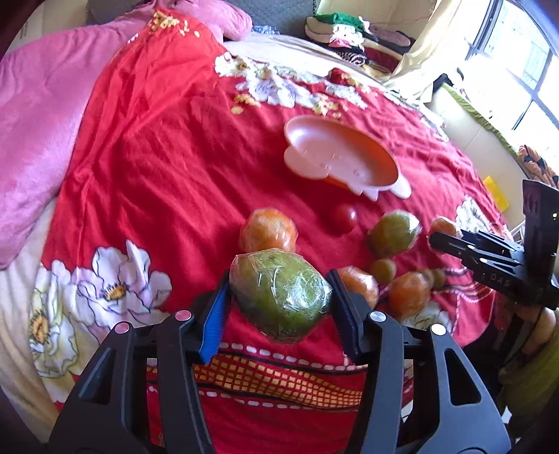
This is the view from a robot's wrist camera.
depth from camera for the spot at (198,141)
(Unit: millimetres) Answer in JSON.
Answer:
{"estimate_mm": 223}
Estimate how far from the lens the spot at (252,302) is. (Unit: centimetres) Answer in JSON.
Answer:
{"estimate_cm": 9.2}
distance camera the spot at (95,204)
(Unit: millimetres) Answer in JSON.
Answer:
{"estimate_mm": 150}
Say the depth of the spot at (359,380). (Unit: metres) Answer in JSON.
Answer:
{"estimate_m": 0.122}
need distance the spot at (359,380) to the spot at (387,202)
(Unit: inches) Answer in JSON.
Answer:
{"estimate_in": 7.6}
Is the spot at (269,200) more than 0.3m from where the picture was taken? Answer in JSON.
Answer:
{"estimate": false}
